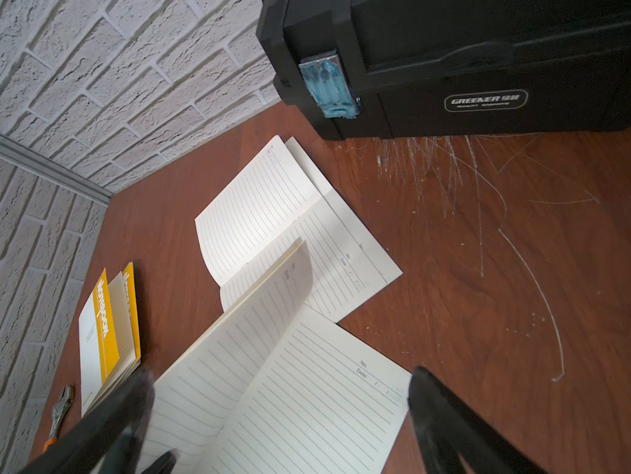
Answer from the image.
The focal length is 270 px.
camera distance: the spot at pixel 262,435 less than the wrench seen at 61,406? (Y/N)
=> Y.
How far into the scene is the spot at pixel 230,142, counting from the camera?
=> 51.5 cm.
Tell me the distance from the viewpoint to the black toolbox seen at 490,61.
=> 20.2 cm.
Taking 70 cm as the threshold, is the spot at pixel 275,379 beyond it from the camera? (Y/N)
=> N.
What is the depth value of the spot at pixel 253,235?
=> 39.2 cm.
